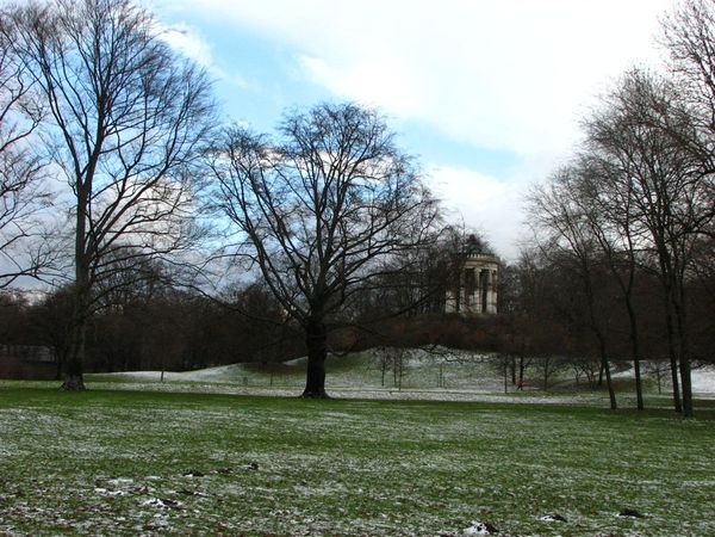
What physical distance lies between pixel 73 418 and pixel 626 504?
1274 centimetres

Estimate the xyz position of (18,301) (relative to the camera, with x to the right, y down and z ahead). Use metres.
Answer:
(-22.81, 2.20, 48.59)

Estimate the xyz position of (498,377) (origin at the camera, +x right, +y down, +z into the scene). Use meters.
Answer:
(14.46, 11.16, 73.94)

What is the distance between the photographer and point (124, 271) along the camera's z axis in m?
34.0

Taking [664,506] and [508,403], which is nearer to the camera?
[664,506]

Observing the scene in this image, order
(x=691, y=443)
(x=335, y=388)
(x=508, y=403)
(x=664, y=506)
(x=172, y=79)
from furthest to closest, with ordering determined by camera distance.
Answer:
(x=335, y=388) > (x=508, y=403) > (x=172, y=79) > (x=691, y=443) > (x=664, y=506)

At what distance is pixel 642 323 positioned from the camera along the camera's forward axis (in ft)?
157

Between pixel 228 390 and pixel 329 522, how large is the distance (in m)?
37.9

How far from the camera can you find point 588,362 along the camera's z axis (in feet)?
188

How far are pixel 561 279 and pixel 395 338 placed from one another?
16.9 m

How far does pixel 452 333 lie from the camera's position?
4722 centimetres

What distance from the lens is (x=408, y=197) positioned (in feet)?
113

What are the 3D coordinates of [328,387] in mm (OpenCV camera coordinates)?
(-2480, 10070, 61344)

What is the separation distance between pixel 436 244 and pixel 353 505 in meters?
27.1

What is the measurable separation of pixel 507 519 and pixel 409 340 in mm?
29636

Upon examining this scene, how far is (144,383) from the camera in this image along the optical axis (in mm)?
49406

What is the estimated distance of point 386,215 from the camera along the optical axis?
1342 inches

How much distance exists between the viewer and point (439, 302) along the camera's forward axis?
3612cm

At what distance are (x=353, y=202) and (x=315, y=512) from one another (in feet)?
92.3

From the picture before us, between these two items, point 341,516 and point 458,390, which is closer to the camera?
point 341,516

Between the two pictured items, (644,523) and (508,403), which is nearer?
(644,523)

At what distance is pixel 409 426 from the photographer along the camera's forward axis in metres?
20.2

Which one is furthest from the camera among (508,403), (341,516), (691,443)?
(508,403)
